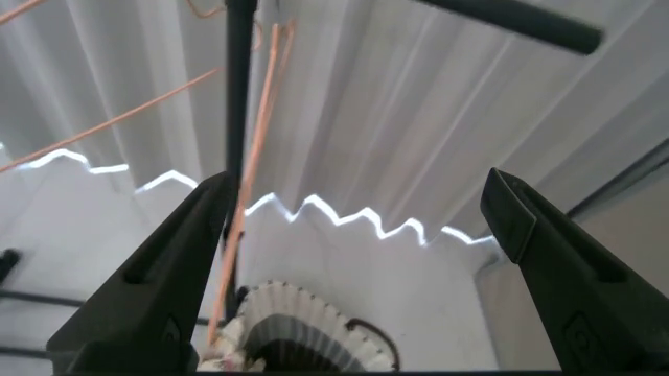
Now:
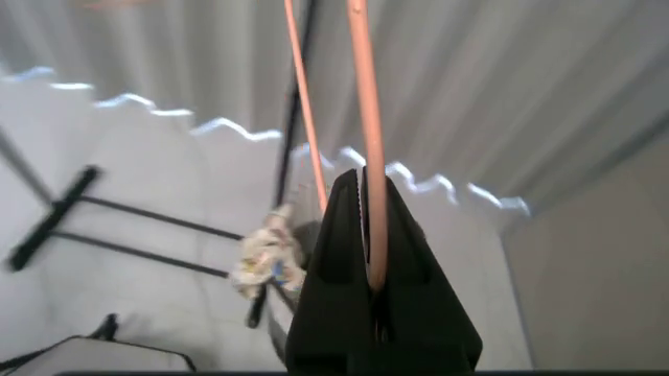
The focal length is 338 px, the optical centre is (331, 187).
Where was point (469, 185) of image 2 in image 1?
[444, 227]
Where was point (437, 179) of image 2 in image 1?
[407, 222]
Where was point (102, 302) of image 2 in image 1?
out of view
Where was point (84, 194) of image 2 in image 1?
[1, 284]
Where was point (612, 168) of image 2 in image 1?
[585, 218]
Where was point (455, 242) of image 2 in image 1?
[429, 291]
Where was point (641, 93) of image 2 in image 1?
[610, 141]
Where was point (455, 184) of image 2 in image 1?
[426, 226]
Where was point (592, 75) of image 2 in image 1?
[562, 126]
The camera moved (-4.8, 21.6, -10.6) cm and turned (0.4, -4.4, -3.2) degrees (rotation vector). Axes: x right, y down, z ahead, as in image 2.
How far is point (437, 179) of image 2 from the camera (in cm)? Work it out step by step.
Same point in image 1: (407, 222)
Lens distortion: small
Corrected for the turn = (407, 222) rotated by (-0.4, 4.4, 3.2) degrees = (433, 230)
Disparity in y = 230 - 179 = 51 px
Pixels from centre = 230 - 187 = 43 px
Depth = (focal length × move down - pixels from centre × move ahead) / disparity = (338 × 21.6 - 43 × (-10.6)) / 51 = (7300.8 - (-455.8)) / 51 = 7756.6 / 51 = 152.1 cm
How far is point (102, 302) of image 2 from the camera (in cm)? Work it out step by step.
Same point in image 1: out of view, so can't triangulate
Depth ≈ 99.0 cm
